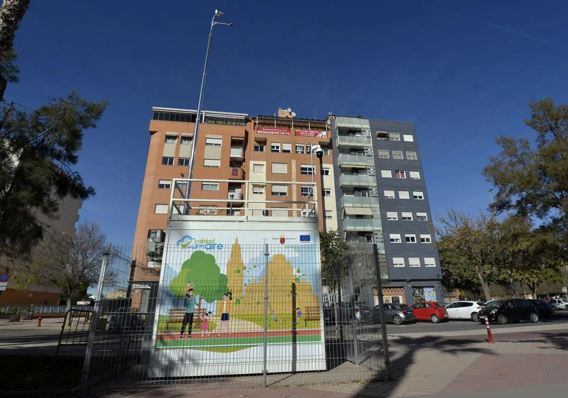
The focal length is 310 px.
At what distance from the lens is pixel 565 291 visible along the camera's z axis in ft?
200

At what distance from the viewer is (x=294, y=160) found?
4003cm

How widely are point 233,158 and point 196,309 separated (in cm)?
3419

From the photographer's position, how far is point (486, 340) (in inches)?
448

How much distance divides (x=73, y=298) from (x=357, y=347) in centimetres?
2844

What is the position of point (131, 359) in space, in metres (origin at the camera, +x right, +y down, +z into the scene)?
(-4.44, 4.66, 8.99)

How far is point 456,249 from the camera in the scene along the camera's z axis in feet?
104

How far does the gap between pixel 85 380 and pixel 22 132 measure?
956cm

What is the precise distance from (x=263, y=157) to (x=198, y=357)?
3435 centimetres

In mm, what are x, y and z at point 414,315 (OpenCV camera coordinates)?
(9898, 8856, 23484)

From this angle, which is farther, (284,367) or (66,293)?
(66,293)

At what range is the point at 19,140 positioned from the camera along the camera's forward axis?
35.6 ft

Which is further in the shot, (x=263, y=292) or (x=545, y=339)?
(x=545, y=339)

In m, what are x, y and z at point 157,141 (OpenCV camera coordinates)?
(-15.58, -7.07, 38.06)

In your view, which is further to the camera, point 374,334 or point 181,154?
point 181,154

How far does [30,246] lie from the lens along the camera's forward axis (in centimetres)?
1204

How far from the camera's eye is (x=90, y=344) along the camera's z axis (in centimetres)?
600

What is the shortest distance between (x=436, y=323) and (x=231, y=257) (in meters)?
20.5

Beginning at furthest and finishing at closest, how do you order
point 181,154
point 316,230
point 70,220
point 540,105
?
point 70,220 → point 181,154 → point 540,105 → point 316,230

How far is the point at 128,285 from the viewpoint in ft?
24.2

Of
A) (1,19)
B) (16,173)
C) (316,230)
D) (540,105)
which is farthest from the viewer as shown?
(540,105)

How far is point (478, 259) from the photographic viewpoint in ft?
98.1

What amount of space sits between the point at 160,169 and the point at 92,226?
939 centimetres
